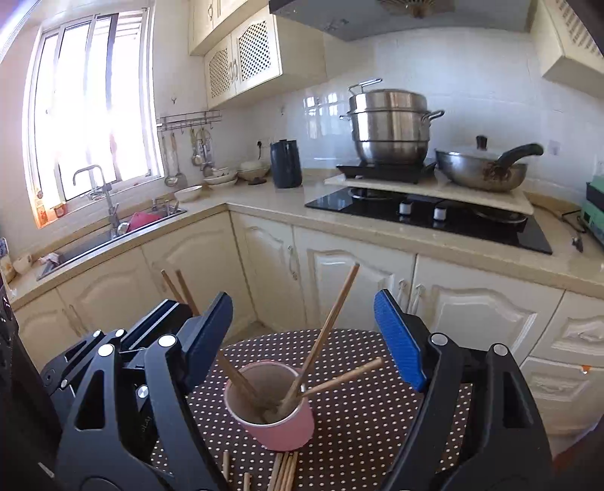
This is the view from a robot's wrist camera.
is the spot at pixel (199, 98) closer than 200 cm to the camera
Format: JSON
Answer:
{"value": true}
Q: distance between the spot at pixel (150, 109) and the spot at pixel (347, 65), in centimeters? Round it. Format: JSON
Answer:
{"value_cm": 121}
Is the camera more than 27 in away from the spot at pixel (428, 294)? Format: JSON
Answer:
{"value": false}
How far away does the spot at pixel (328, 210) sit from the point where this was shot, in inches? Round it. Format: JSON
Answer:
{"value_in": 28}
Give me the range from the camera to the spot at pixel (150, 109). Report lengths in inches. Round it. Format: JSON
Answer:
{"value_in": 43}
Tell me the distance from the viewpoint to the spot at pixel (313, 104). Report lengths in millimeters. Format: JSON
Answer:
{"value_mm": 1189}
